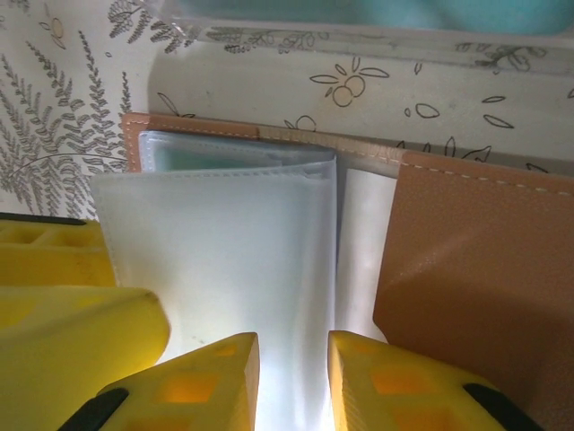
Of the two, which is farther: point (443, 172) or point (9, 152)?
point (9, 152)

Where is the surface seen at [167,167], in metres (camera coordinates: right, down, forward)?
(-0.038, -0.015, 0.109)

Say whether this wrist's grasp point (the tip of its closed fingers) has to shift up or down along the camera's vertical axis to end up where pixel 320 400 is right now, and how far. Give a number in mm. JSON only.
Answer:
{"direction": "down", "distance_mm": 22}

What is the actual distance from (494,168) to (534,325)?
0.03 meters

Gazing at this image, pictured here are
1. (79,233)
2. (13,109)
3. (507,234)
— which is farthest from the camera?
(13,109)

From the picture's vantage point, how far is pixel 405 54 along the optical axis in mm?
75

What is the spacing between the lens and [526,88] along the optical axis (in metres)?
0.07

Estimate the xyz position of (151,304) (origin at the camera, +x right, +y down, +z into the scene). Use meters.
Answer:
(-0.032, 0.021, 0.080)

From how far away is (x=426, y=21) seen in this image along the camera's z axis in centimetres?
7.1

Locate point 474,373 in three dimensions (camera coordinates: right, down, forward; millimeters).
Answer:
(38, 32, 71)

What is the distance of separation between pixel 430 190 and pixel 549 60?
0.03m

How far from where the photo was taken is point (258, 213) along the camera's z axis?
3.39 inches

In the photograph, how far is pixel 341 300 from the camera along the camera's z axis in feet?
0.31

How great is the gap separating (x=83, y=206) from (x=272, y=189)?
5.19 inches

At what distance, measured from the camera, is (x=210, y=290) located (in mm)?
100

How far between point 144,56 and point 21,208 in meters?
0.16

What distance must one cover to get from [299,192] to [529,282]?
0.159 feet

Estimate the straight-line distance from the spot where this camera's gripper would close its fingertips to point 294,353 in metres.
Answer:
0.01

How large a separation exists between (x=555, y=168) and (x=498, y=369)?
0.04m

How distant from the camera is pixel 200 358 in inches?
2.95

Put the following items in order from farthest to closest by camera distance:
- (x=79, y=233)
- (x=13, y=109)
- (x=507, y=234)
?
1. (x=13, y=109)
2. (x=79, y=233)
3. (x=507, y=234)

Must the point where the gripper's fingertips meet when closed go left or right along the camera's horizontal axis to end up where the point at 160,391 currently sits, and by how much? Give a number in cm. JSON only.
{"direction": "left", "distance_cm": 2.5}

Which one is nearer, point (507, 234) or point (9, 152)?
point (507, 234)

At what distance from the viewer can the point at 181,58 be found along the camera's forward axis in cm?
11.0

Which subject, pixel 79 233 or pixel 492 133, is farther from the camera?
pixel 79 233

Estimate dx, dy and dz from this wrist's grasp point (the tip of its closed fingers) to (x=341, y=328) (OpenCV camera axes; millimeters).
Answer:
(13, -5, 3)

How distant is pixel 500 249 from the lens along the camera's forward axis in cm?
6.3
